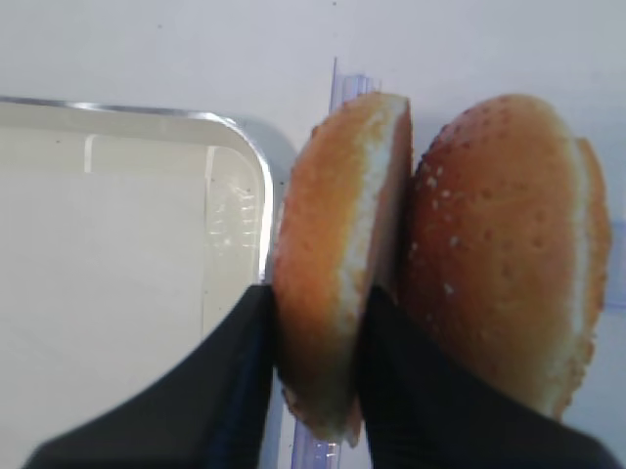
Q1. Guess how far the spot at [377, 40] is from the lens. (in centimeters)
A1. 18.7

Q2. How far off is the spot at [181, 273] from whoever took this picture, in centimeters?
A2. 20.8

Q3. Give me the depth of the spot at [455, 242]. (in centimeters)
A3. 10.5

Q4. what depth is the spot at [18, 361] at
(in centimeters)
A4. 22.1

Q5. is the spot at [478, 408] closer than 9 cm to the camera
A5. Yes

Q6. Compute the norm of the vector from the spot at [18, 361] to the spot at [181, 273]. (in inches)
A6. 3.5

